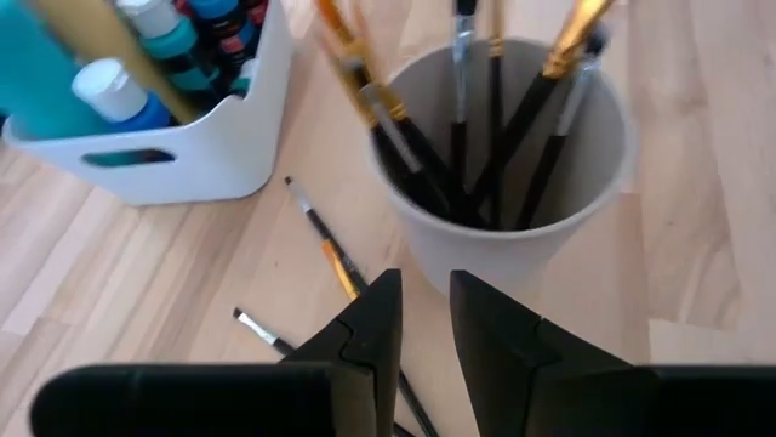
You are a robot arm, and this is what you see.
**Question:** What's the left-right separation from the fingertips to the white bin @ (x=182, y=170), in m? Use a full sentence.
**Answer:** The TCP must translate sideways to align with the white bin @ (x=182, y=170), by 0.143 m to the left.

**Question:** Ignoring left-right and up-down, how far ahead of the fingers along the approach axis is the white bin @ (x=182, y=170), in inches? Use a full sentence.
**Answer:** Looking down the gripper's axis, the fingertips are behind the white bin @ (x=182, y=170) by 5.8 in.

